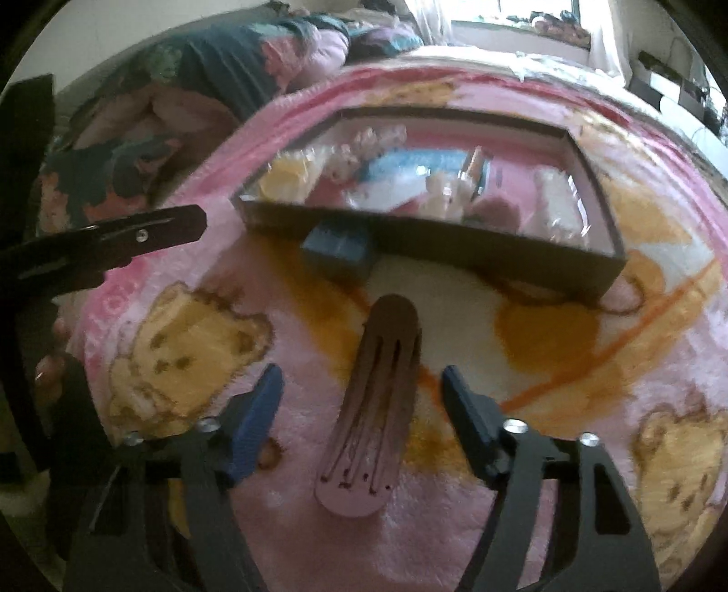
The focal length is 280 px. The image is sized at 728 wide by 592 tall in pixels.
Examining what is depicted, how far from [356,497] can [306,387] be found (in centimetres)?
6.5

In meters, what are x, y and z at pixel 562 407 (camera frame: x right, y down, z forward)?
(0.103, 0.055, 0.108)

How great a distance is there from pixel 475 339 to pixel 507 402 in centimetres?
3.9

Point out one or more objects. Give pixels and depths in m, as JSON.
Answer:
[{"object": "brown hair clip", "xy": [376, 401], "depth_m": 0.123}]

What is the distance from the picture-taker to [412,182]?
20.8 cm

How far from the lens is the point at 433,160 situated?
0.248 meters

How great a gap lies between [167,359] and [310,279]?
0.406ft

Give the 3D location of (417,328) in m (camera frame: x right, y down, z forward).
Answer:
(0.028, 0.014, 0.133)

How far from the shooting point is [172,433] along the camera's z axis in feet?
0.438

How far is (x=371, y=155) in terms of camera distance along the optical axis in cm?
23.5

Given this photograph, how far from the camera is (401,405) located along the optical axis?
0.123m

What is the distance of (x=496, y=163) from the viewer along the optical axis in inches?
9.24

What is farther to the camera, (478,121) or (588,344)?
(478,121)

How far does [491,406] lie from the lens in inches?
3.23

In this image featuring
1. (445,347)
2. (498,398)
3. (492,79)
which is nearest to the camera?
(498,398)

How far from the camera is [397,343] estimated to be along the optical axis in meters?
0.134

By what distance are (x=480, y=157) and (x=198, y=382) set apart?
29.6 centimetres

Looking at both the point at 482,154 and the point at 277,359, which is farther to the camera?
the point at 482,154
